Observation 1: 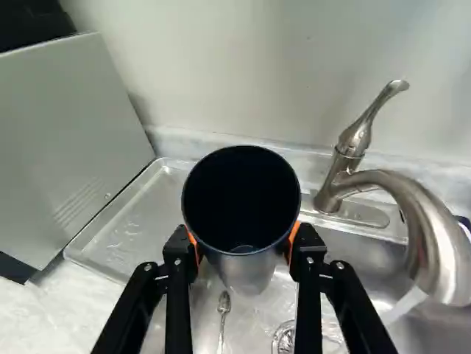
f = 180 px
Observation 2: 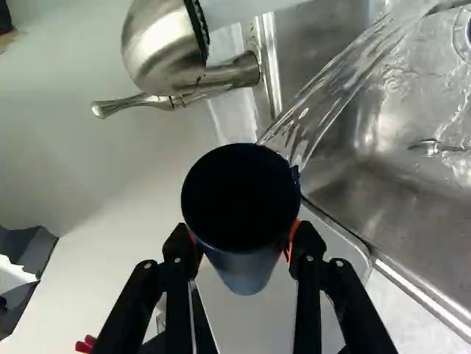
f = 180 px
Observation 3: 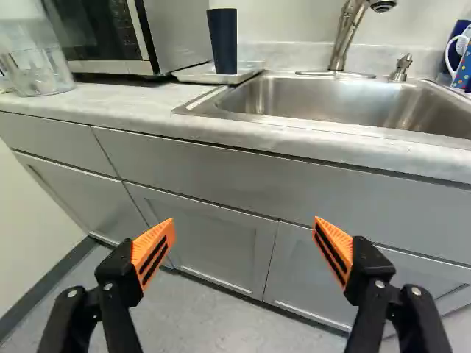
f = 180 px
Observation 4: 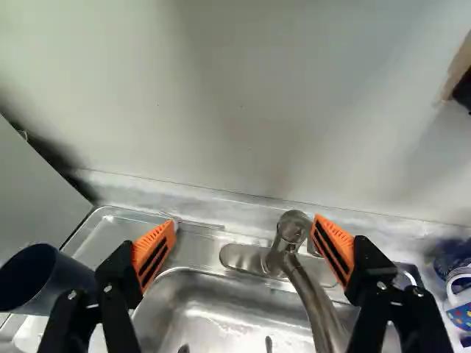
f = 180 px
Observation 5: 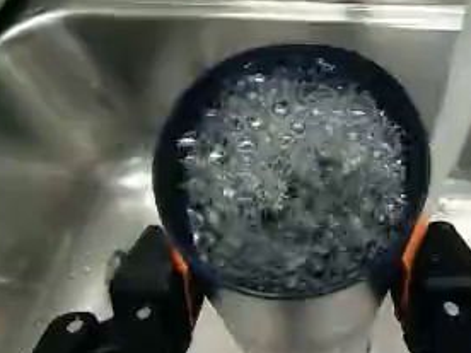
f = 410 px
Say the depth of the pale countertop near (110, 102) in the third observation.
44.4cm.
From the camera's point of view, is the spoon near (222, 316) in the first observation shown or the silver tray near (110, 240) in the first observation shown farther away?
The spoon.
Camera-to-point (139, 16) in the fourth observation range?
19.4cm.
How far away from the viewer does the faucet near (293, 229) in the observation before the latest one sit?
25.5cm.
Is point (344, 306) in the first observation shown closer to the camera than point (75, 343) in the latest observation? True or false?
True.
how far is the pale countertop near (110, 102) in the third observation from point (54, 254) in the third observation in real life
81.9cm.
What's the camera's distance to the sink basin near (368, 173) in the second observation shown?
37.8cm.
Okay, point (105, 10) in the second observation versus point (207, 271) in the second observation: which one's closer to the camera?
Point (105, 10) in the second observation.
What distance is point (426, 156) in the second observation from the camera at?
32.0cm.
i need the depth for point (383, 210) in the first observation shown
39.2cm.
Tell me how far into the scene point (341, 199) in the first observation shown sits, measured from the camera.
33.9cm.
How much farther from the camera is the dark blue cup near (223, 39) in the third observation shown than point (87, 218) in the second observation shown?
7.8cm.
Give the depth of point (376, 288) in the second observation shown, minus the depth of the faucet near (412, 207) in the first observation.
18.1cm.
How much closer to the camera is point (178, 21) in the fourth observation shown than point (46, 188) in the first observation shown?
9.6cm.
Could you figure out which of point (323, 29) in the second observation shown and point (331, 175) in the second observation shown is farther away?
Point (331, 175) in the second observation shown.
